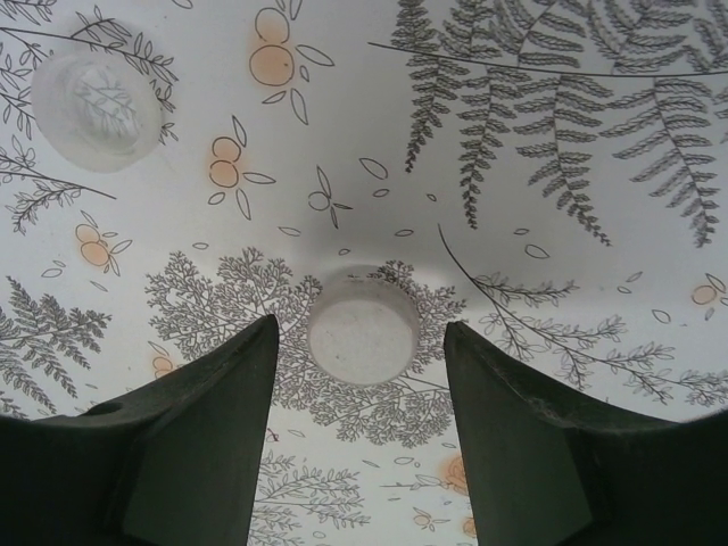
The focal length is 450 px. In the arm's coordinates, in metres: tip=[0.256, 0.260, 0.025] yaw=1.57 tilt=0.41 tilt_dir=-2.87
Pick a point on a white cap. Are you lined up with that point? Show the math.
White cap: at (364, 338)
Where the gripper would land: (361, 328)
Offset right in the image: about 0.002 m
Offset up in the image: about 0.000 m
Image right, in the arm's axes = (cos(yaw), sin(yaw)) = (cos(1.57), sin(1.57)) = (0.001, 1.000)
Image up, in the arm's axes = (-sin(yaw), cos(yaw)) = (-1.000, 0.001)
Move = offset right * image right + offset up * image up = 0.002 * (0.001, 1.000) + 0.000 * (-1.000, 0.001) = (0.000, 0.002) m
Goal = tip + move = (0.256, 0.260) + (0.000, 0.002) = (0.256, 0.262) m
Length of the move = sqrt(0.000^2 + 0.002^2) = 0.002 m
Lined up (within 0.02 m)? 0.002 < 0.02, so yes
